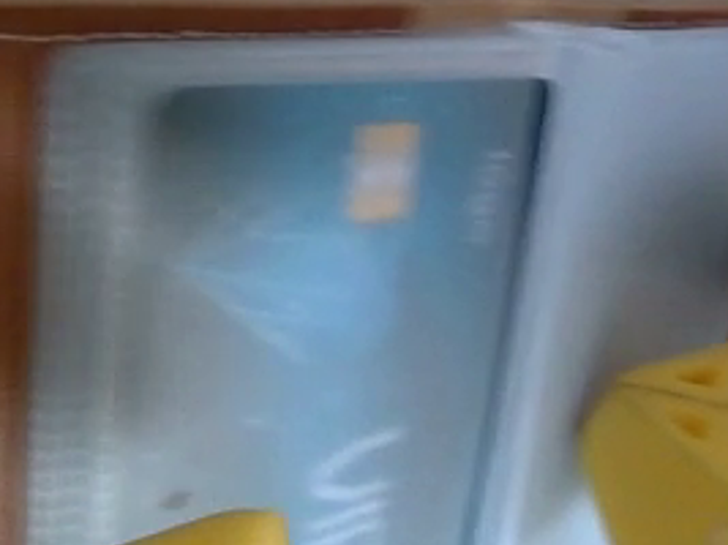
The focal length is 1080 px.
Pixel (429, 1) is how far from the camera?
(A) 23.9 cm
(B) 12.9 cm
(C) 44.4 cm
B
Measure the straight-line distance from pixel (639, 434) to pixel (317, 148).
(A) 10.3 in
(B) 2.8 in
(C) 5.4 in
B
